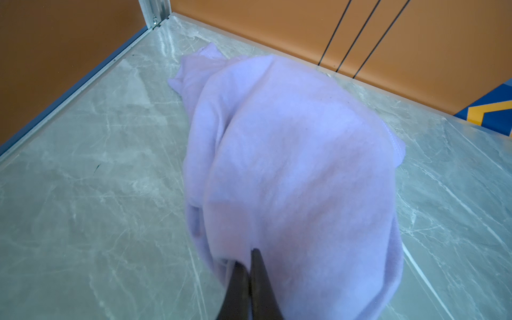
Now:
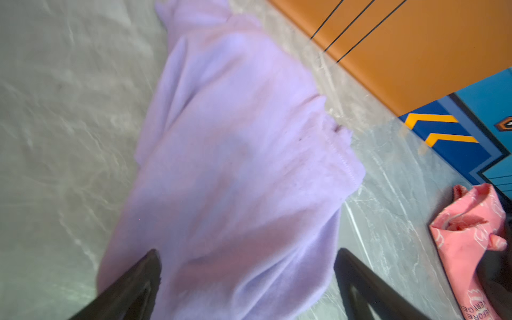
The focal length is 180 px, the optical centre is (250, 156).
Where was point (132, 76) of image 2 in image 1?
[150, 145]
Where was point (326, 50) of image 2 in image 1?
[337, 71]
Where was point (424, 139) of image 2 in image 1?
[506, 133]
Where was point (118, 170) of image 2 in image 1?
[137, 230]
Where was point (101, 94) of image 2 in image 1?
[126, 165]
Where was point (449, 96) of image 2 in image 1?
out of view
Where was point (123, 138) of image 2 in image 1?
[142, 200]
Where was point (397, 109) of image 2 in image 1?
[448, 107]
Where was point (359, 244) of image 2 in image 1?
[428, 293]
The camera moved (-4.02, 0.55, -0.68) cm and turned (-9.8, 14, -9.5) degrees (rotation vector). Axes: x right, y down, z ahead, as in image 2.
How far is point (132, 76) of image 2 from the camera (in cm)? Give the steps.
In image 1: (150, 145)
Lens distortion: small, but non-square pixels can throw off triangulation
Depth ≈ 17.5 cm
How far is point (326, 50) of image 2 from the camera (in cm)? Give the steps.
In image 1: (337, 71)
Lens distortion: small, but non-square pixels can throw off triangulation
Depth ≈ 36.7 cm
